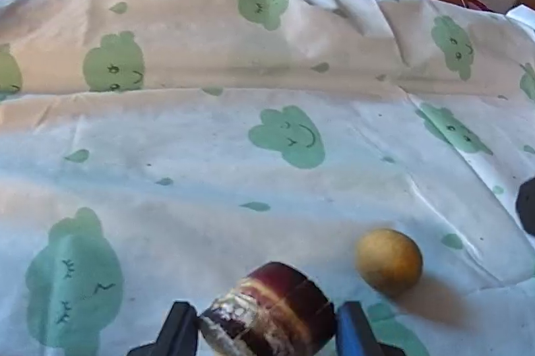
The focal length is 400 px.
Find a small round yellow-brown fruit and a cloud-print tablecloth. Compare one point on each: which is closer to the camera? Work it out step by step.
Small round yellow-brown fruit: pixel (390, 266), depth ≈ 15.4 cm
Cloud-print tablecloth: pixel (159, 169), depth ≈ 20.7 cm
Compare the depths: 15.4 < 20.7
Answer: small round yellow-brown fruit
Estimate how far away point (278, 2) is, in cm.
28.6
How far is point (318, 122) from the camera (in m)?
0.256
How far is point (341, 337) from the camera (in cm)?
11.0
